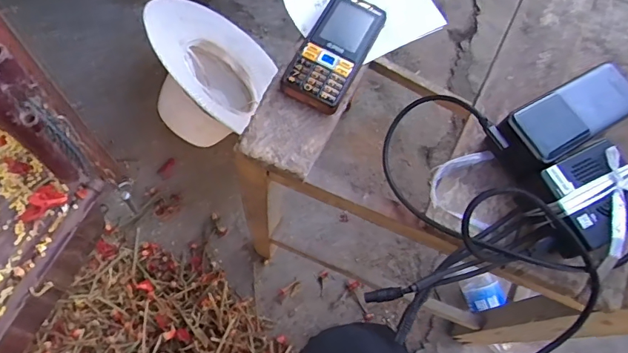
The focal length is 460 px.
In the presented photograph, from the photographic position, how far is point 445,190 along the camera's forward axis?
40.9cm

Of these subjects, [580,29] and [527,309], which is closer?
[580,29]

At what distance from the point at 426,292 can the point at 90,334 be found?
19.40 inches

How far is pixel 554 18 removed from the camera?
0.478 m

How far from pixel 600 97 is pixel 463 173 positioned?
12.4cm

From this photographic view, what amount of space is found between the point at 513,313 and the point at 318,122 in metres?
0.366

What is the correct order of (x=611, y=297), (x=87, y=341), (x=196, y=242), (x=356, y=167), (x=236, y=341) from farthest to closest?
(x=356, y=167)
(x=196, y=242)
(x=236, y=341)
(x=87, y=341)
(x=611, y=297)

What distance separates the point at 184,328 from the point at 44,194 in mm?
345

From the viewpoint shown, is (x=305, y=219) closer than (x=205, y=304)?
No

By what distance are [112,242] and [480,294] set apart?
62.6 cm

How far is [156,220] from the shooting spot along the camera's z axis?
2.634ft

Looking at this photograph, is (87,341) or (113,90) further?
(113,90)

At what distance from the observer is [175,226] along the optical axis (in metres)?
0.796

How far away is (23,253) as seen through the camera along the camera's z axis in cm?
39.3

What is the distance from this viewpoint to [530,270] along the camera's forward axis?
15.25 inches

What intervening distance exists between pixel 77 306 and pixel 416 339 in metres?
0.549

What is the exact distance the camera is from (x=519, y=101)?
45.2cm

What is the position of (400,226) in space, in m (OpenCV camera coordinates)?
(0.079, 0.046, 0.421)

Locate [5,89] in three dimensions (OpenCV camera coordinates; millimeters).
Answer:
(-207, -58, 302)

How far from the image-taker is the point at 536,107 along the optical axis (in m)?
0.381

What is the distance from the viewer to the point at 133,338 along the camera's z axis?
2.148ft

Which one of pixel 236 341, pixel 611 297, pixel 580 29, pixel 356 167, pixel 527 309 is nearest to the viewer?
pixel 611 297

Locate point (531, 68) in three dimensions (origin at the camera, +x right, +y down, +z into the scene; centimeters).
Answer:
(21.1, -10.5, 45.1)
